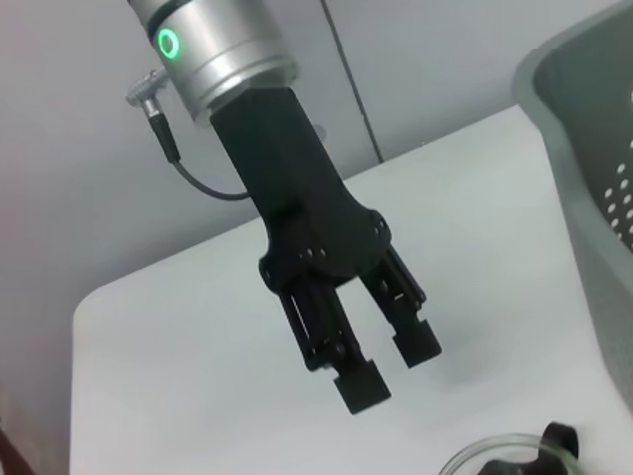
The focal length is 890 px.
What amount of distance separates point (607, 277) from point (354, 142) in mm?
424

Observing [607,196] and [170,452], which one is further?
[170,452]

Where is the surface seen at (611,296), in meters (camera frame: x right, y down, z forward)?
(0.126, 0.025, 0.383)

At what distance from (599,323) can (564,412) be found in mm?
78

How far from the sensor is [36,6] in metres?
0.663

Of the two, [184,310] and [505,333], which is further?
[184,310]

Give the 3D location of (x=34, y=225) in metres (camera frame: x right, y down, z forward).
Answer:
(-0.236, -0.010, 0.763)

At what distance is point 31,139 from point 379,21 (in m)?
0.293

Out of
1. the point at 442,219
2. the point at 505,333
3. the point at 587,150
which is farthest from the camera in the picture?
the point at 442,219

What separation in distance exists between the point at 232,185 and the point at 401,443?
12.90 inches

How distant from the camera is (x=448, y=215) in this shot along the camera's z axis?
672 millimetres

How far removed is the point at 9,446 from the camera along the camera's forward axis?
1.026m

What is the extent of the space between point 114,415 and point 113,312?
0.392ft

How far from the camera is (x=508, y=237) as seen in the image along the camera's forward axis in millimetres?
627

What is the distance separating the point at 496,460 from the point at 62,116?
43.7 cm

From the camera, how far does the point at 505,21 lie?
74.0cm

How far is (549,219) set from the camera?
626 mm

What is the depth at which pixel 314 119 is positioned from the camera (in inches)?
29.81

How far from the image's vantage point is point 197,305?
2.291 feet

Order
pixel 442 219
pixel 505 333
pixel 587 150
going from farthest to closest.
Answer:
pixel 442 219
pixel 505 333
pixel 587 150

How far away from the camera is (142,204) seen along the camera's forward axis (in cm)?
77.1

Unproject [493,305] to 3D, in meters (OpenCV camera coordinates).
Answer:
(0.115, 0.044, 0.581)

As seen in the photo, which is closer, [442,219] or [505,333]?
[505,333]
